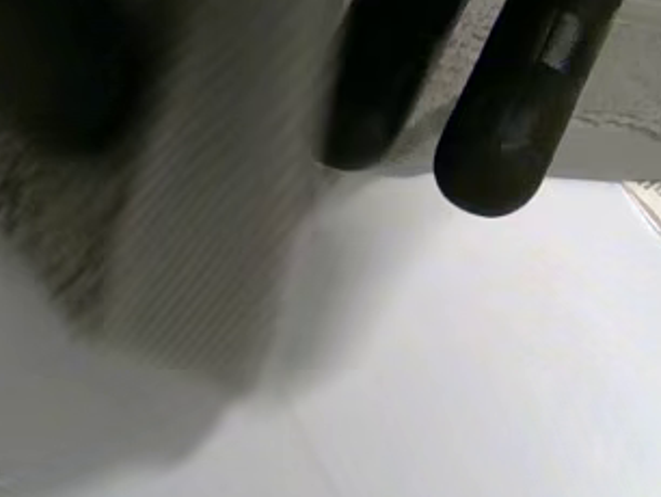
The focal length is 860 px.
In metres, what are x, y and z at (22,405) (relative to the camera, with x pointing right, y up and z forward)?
(-0.043, -0.022, 0.117)

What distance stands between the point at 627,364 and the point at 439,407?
0.267 feet

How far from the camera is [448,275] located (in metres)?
0.201

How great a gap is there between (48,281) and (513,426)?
0.108 meters

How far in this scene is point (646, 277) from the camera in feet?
0.887

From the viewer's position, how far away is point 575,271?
24.2 centimetres

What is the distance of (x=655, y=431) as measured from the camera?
23.1 centimetres

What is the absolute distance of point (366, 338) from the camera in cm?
17.4

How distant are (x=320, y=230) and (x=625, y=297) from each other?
0.115 m

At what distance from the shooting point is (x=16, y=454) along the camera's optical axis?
11.4cm

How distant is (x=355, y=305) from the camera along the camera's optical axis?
6.90 inches

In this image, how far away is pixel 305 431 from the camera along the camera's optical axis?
0.151 meters

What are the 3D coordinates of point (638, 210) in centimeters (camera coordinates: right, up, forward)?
(10.0, 1.3, 29.2)

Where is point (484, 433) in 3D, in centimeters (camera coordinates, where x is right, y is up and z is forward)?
(3.1, -3.8, 18.4)

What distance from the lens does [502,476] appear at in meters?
0.181

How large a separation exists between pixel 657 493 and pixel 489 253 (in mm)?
69

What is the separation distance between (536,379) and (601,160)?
11.4cm
